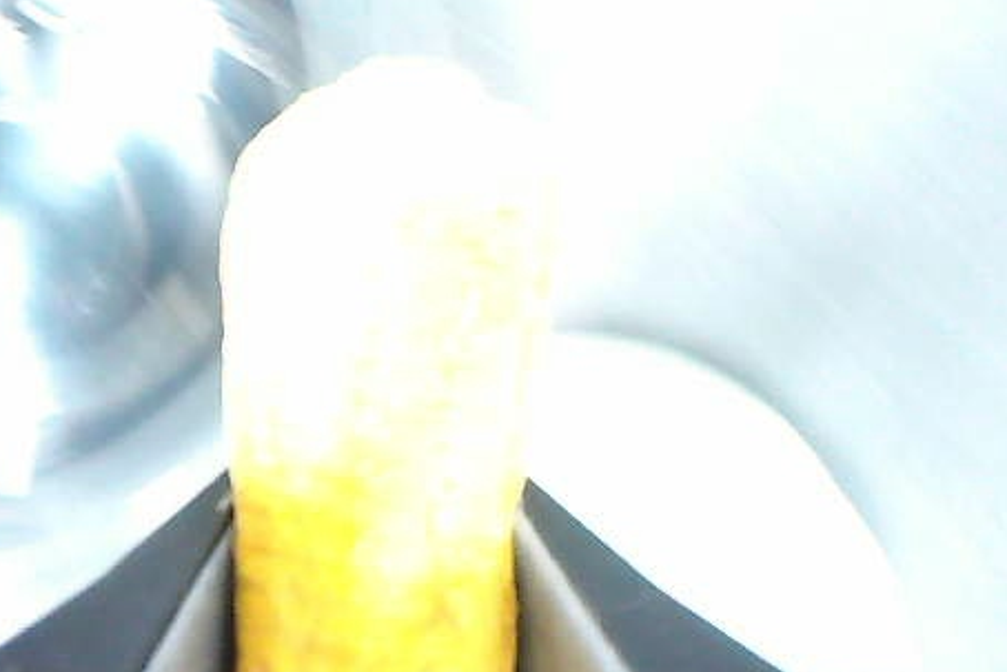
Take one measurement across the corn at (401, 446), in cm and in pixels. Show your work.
Physical size ≈ 3.2 cm
Edge pixels: (229, 446), (522, 446)
Apparent size = 522 - 229 = 293 px
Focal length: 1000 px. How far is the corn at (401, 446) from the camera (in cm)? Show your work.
Distance = focal length * physical size / apparent size = 1000 * 3.2 / 293 = 10.9 cm
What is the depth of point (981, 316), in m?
0.378
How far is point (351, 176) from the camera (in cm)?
10.0
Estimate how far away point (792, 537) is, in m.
0.352
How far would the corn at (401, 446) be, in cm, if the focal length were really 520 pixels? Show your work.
Distance = focal length * physical size / apparent size = 520 * 3.2 / 293 = 5.7 cm
